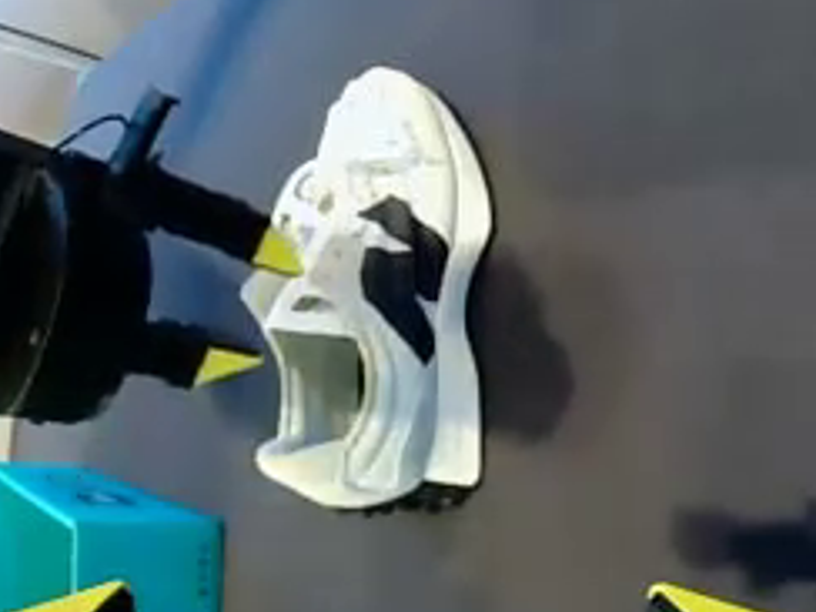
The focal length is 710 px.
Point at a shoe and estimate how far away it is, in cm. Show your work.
Position in the image: (386, 215)
Opposite edges: (245, 287), (466, 293)
Apparent size = sqrt((466 - 245)^2 + (293 - 287)^2) = 221 px
Physical size: about 13.1 cm
Depth = focal length * physical size / apparent size = 710 * 13.1 / 221 = 42.1 cm
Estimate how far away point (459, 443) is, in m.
0.409
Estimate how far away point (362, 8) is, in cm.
56.8
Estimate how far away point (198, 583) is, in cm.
57.3
